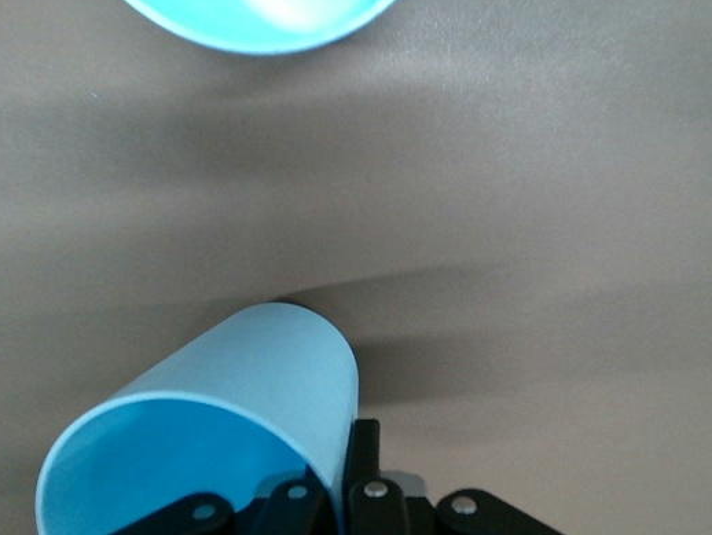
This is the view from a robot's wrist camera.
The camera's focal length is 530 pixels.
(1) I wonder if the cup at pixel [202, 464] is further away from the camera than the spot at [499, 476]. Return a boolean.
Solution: false
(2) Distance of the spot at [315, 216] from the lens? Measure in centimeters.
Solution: Roughly 19.2cm.
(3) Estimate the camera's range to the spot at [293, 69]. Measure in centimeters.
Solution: 17.7cm, roughly.
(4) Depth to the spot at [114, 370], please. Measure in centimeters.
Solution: 21.3cm from the camera.
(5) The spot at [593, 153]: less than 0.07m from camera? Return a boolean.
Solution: false
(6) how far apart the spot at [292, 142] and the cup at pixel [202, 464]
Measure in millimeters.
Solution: About 112mm.
